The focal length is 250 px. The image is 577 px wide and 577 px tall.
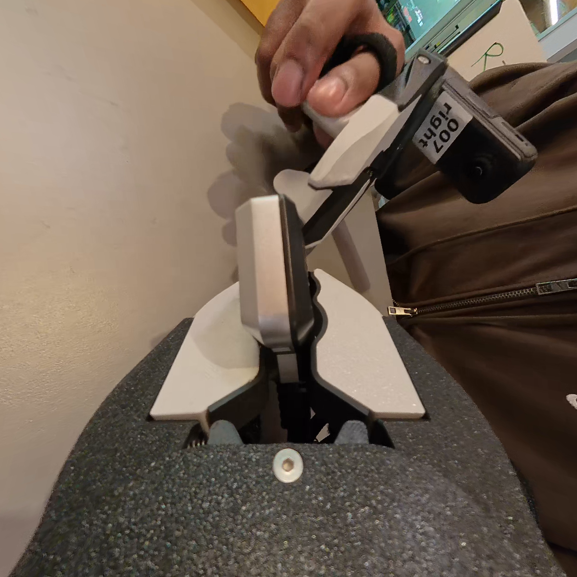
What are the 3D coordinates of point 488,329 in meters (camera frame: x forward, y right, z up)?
(0.233, 0.183, -0.038)

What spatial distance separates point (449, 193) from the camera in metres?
0.313

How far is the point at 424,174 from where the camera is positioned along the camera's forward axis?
34.6 centimetres

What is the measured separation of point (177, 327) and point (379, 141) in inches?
4.80

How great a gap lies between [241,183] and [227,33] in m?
0.182

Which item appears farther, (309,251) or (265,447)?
(309,251)

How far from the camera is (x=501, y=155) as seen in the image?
0.170m

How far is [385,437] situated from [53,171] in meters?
0.165

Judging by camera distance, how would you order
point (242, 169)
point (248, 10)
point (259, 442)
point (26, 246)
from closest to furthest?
1. point (26, 246)
2. point (259, 442)
3. point (242, 169)
4. point (248, 10)

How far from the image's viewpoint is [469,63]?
57.8cm

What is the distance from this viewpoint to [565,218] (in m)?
0.225

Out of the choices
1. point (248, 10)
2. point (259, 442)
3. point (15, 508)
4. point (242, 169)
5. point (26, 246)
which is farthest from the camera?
point (248, 10)

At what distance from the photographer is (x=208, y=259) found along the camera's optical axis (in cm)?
15.6

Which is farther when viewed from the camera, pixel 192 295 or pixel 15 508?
pixel 192 295

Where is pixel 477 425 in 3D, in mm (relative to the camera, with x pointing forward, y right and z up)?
(60, 45, -33)

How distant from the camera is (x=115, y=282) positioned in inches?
4.61

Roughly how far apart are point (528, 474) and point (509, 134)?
24.9 cm

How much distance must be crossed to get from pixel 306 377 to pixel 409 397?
32mm

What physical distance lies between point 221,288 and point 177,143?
0.335ft

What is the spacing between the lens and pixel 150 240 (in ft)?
0.441

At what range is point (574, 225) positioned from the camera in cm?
22.3

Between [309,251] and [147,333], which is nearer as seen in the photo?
[147,333]

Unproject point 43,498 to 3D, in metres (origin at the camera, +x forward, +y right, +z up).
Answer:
(0.082, -0.080, -0.069)
